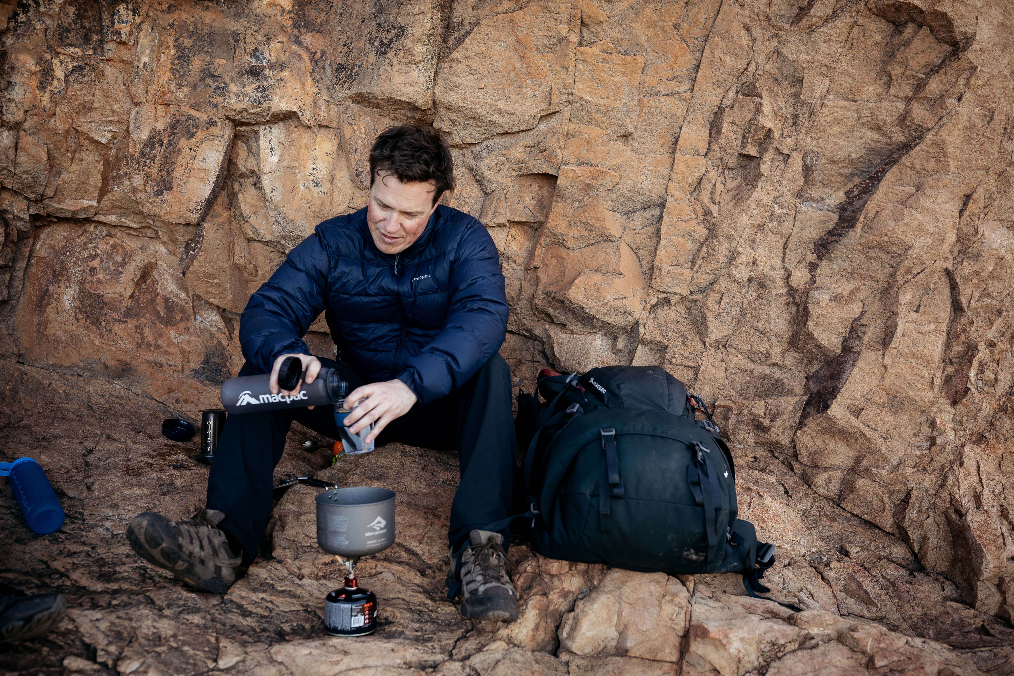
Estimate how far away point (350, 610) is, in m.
2.02
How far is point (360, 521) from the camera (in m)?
1.91
